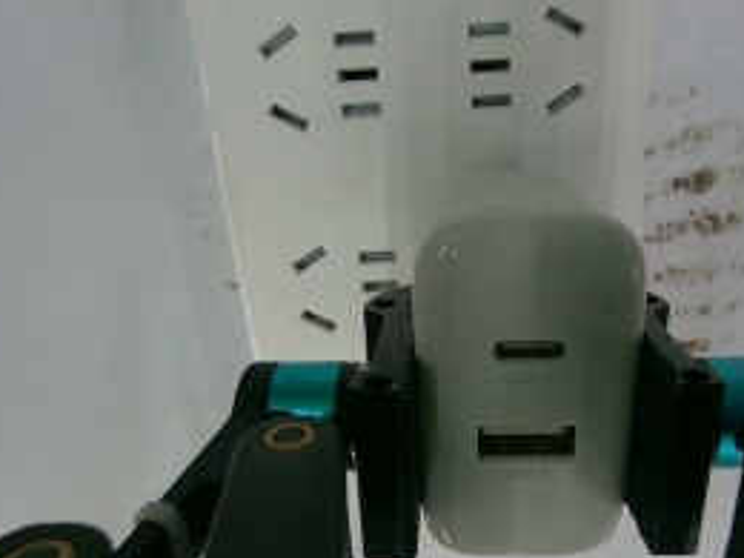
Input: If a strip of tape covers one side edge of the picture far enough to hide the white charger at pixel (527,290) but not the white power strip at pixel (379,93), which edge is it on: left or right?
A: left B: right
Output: B
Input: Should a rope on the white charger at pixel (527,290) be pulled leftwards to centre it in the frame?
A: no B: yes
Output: B
